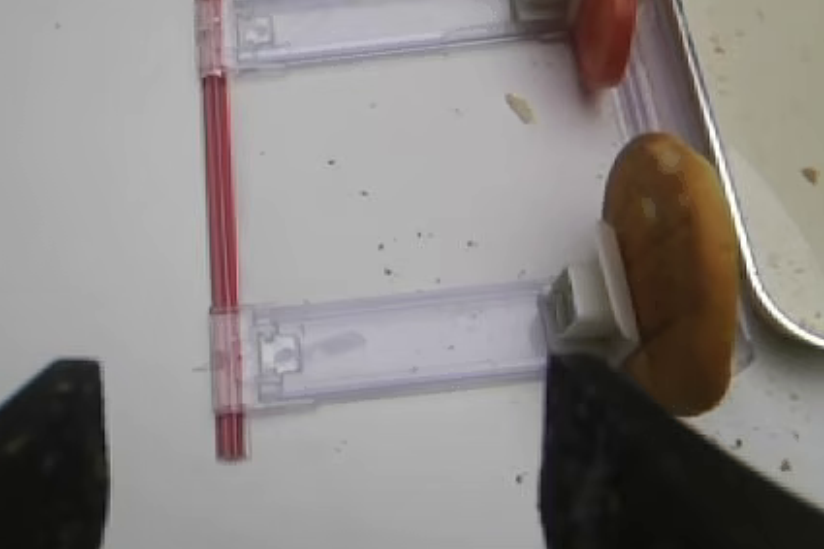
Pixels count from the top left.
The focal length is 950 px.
The axial distance from the jaws to the red strip at pixel (220, 160) is 0.258 m.
The sideways correction needed to align the end effector with the red strip at pixel (220, 160) is 0.038 m to the left.
